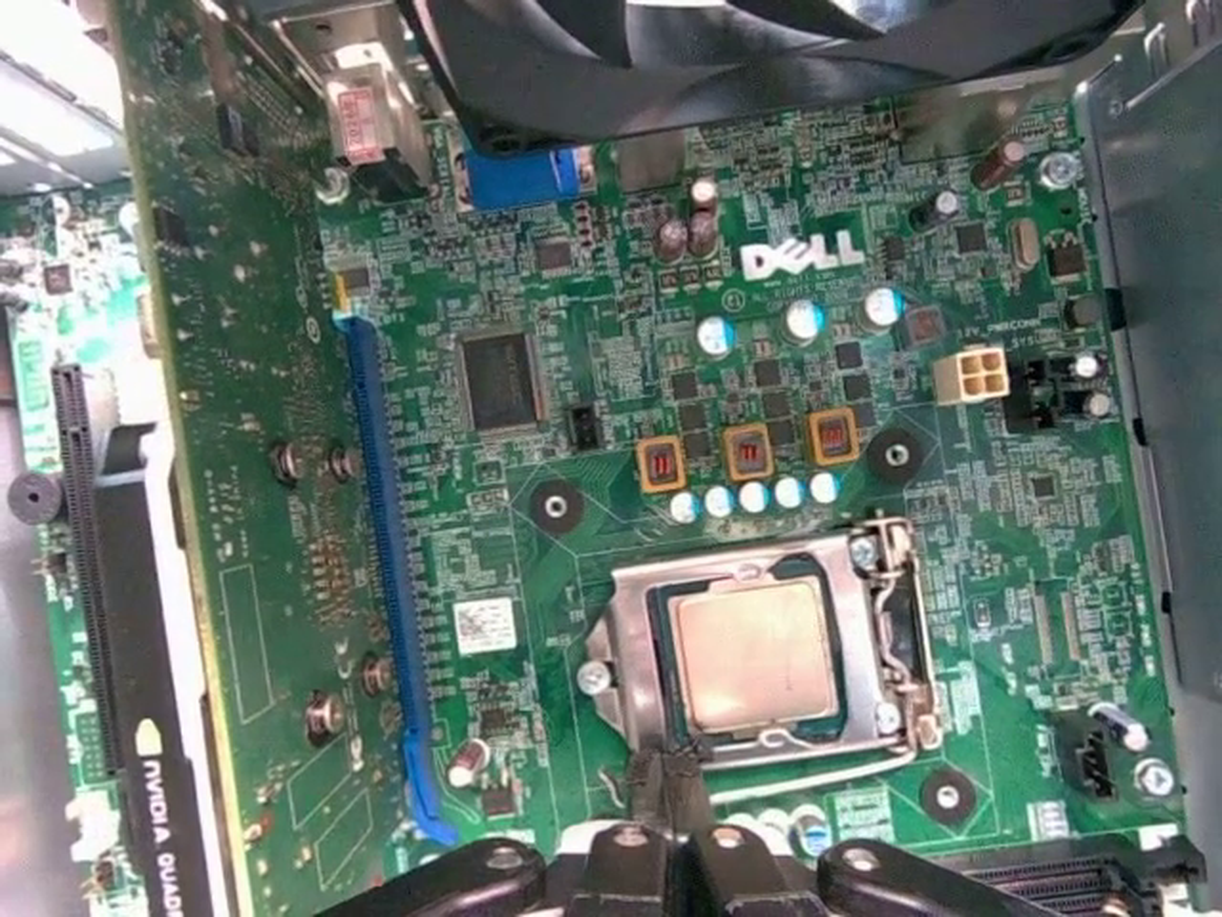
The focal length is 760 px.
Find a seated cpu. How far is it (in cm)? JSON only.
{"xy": [758, 656], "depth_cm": 15.9}
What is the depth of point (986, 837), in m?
0.163
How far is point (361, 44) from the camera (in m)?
0.140
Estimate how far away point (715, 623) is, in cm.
16.0
